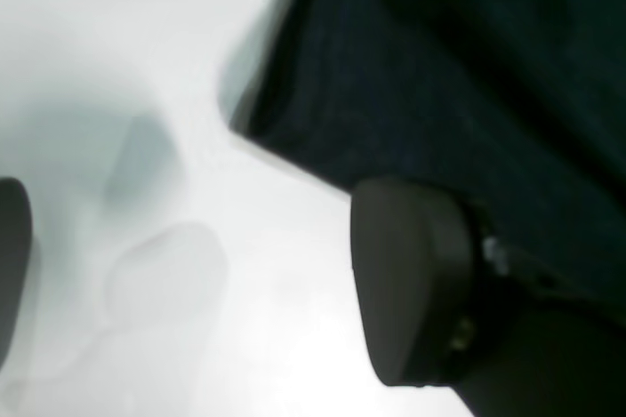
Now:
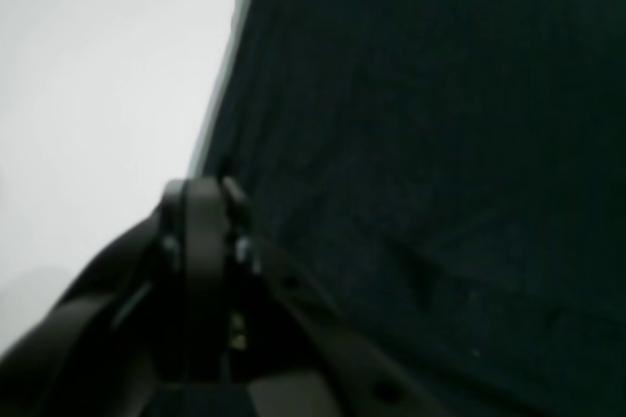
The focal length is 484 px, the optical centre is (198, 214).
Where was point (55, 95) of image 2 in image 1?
out of view
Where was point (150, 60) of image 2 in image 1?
[130, 1]
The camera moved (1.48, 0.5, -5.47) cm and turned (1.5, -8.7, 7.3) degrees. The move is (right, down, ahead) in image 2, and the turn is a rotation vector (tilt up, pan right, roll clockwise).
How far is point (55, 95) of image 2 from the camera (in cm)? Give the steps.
Match in image 1: out of view, so can't triangulate
Depth ≈ 20.6 cm
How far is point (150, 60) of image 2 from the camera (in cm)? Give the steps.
Match in image 1: (130, 1)
Lens distortion: small
Without the rotation = (130, 1) rotated by (-1.5, 8.7, -7.3) degrees = (179, 24)
Disparity in y = 24 − 60 = -36 px
Pixels from centre = 24 − 214 = -190 px
Depth = (focal length × move down − pixels from centre × move ahead) ÷ disparity = (484 × 0.5 − (-190) × (-5.47)) ÷ (-36) = (242 − 1039.3) ÷ (-36) = -797.3 ÷ (-36) = 22.1 cm
